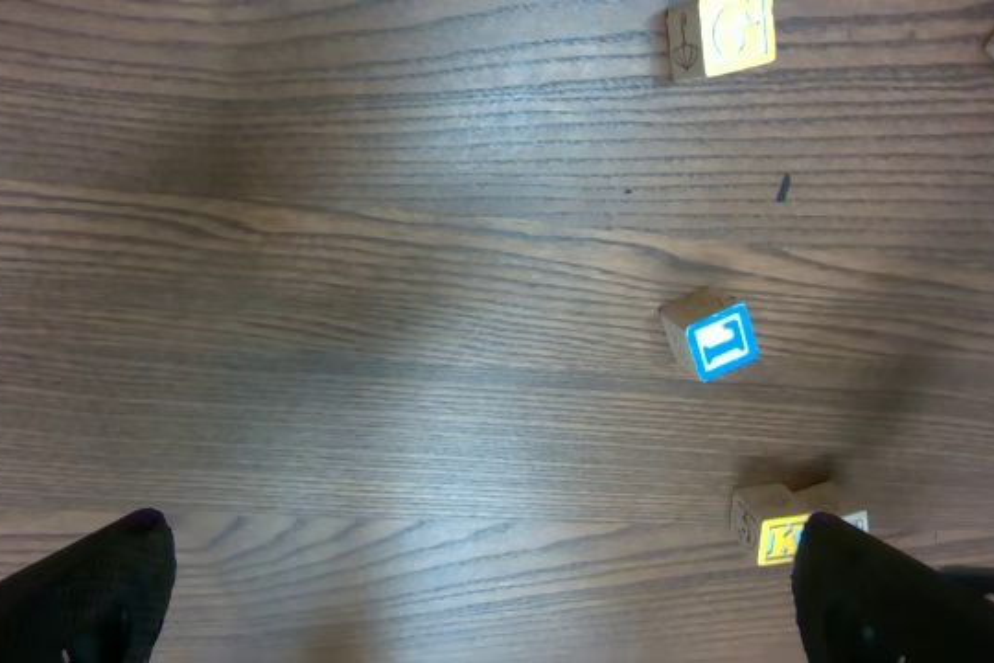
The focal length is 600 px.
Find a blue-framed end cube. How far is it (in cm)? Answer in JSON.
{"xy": [720, 337], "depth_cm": 27.5}
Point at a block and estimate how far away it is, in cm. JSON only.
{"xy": [720, 28], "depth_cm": 23.2}
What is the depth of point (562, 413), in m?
0.312
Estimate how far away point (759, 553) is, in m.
0.318
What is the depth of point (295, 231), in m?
0.267
